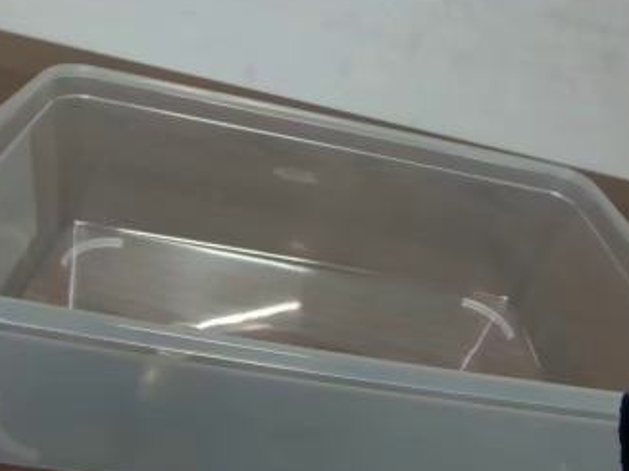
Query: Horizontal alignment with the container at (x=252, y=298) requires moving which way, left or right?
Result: left
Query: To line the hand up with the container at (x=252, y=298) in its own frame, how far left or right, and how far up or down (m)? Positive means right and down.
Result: (-0.04, 0.14)
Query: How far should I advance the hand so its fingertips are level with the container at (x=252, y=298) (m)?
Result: 0.23
